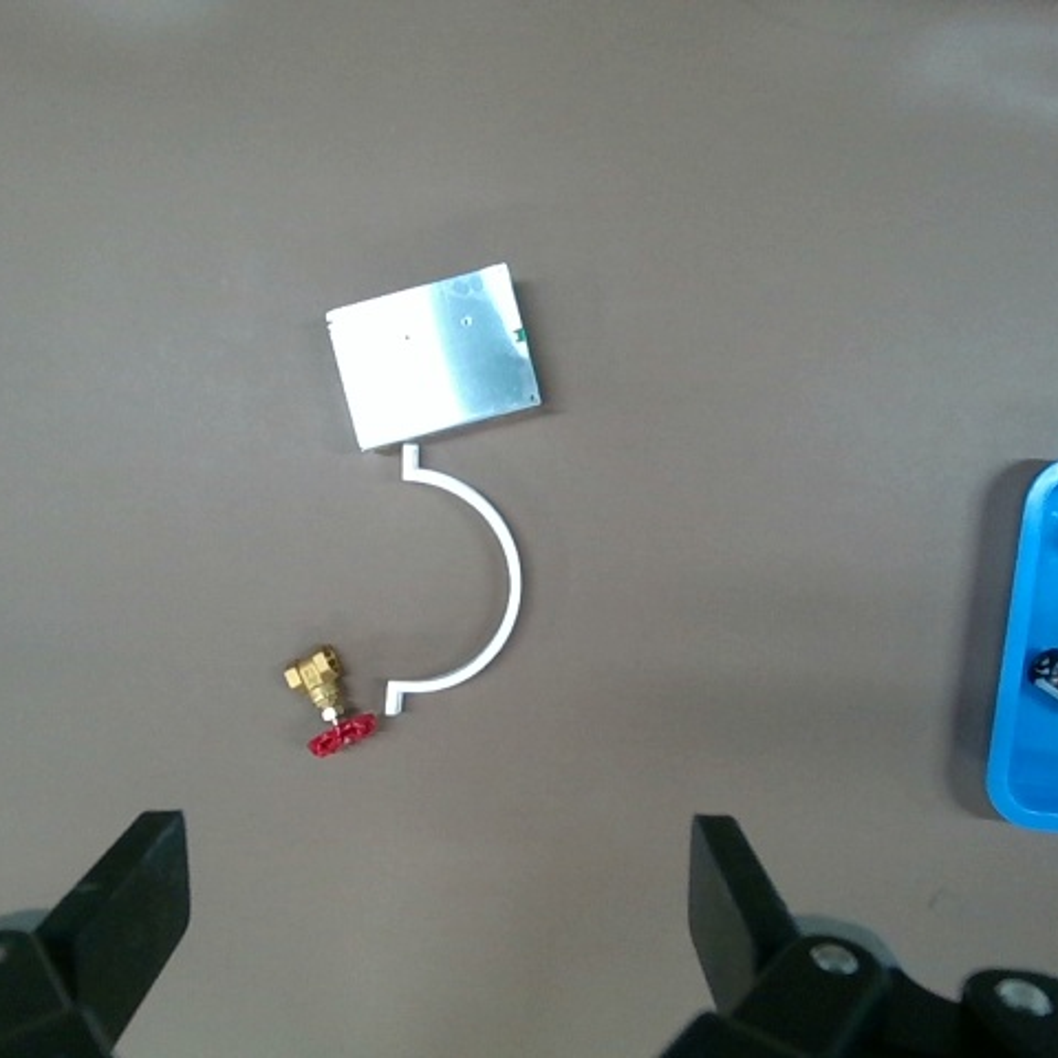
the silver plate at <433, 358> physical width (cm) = 13
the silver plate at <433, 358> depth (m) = 0.59
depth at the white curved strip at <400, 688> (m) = 0.62
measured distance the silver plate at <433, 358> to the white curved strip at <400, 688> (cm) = 24
